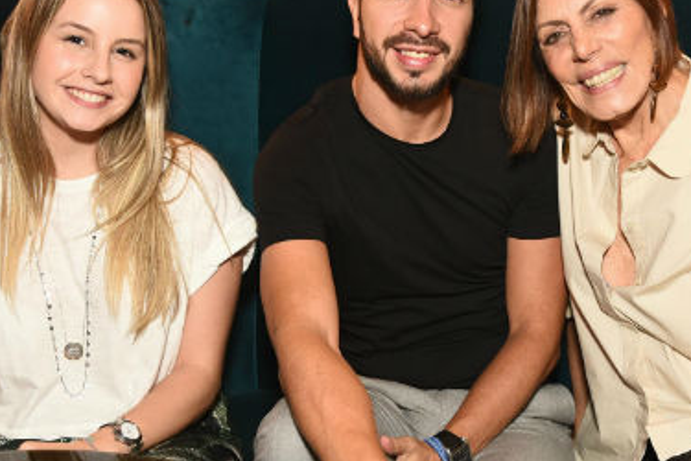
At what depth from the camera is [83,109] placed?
5.84 feet

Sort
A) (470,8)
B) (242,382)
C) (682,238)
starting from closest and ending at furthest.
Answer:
(682,238)
(470,8)
(242,382)

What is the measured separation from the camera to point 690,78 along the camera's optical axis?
167 centimetres

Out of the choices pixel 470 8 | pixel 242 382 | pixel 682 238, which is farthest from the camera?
pixel 242 382

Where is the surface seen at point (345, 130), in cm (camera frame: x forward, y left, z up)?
(190, 0, 18)

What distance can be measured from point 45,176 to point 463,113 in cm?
74

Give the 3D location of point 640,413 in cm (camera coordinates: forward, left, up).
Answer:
(167, -47, -29)

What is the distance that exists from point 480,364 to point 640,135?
0.49 metres

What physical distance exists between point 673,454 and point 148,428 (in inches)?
32.2

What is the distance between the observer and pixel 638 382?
1.66 m

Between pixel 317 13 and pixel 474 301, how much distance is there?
734mm

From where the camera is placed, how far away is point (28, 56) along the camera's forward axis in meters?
1.80

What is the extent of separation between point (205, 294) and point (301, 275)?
18 cm

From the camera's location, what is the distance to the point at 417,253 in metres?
1.87

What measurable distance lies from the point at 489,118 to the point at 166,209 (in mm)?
596

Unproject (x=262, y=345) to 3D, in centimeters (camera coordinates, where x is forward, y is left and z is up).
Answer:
(230, 18, -25)

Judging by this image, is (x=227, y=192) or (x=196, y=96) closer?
(x=227, y=192)

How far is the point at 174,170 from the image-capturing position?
1900 mm

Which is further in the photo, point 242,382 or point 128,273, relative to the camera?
point 242,382

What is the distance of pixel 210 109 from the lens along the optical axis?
2.32 m

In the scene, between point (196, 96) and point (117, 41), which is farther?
point (196, 96)

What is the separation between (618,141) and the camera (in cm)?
172

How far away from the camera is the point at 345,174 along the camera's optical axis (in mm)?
1875
